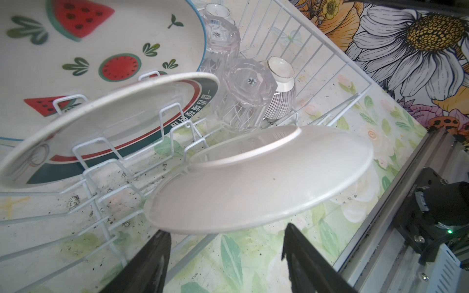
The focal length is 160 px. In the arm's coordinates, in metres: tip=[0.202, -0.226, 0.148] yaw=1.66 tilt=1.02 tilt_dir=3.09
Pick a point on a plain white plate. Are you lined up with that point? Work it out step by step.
Plain white plate: at (253, 182)
Going straight down, the gripper lands at: (227, 236)
Gap right in the image ≈ 0.004 m
Gap up in the image ≈ 0.018 m
Image right, in the arm's axes = (cos(yaw), sin(yaw)) = (cos(1.66), sin(1.66)) = (-0.089, 0.996)
Image up, in the arm's axes = (-sin(yaw), cos(yaw)) = (-0.996, -0.089)
Move = gap right × image right + gap up × image up = 0.004 × (-0.089, 0.996) + 0.018 × (-0.996, -0.089) = (-0.018, 0.002) m
Target = tip + move = (0.202, -0.226) + (-0.018, 0.002) = (0.184, -0.224) m
Length of the move = √((-0.018)² + 0.002²) = 0.018 m
Lined up (within 0.02 m)? 0.018 < 0.02, so yes
